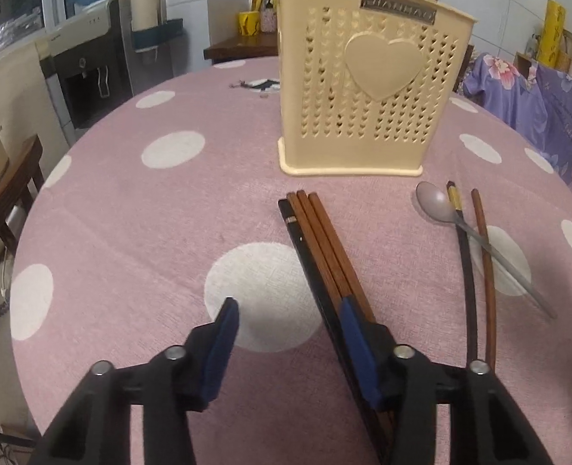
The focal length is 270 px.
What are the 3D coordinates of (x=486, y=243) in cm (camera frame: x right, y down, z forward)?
(15.7, 0.8, 16.3)

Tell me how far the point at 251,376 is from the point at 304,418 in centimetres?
3.3

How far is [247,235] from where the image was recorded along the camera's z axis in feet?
0.56

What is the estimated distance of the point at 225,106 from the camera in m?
0.31

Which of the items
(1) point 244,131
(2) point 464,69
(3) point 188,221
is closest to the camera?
(3) point 188,221

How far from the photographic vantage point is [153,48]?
533 millimetres

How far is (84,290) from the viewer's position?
0.14m

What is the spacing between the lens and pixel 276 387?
111mm

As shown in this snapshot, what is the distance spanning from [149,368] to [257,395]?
0.203ft

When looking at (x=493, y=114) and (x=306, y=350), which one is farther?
(x=493, y=114)

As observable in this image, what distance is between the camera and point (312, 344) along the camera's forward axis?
125mm

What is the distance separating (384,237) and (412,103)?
10.3 centimetres

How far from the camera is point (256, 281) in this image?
149 millimetres

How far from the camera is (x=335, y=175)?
0.21 metres

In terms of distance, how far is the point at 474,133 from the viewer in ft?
0.99

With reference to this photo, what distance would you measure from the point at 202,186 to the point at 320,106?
0.11 meters

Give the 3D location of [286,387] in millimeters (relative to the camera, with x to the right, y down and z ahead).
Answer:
(0, 74, 111)

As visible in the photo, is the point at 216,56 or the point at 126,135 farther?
the point at 216,56

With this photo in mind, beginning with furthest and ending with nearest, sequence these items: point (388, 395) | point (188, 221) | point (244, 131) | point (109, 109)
point (109, 109) > point (244, 131) > point (188, 221) > point (388, 395)

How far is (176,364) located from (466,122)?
0.47 m

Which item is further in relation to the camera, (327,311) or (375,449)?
(327,311)

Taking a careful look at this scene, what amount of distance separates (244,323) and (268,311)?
1.5 cm

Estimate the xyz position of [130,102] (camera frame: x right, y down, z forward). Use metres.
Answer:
(-0.267, -0.223, 0.354)
